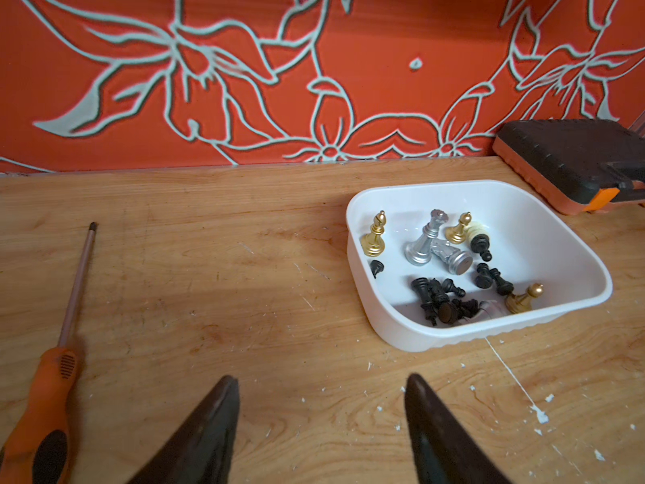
Prompt: Which direction and how far sideways to align the fingertips with the orange-handled screwdriver near (x=49, y=376), in inches? A rough figure will do. Leave out the unit. Positive means right.
Response: -8

Prompt: How far in the gripper's pointing direction does the orange-handled screwdriver near (x=49, y=376) lie beyond the fingertips, in inches? A rough figure will do. Leave out the unit.
Response: 3

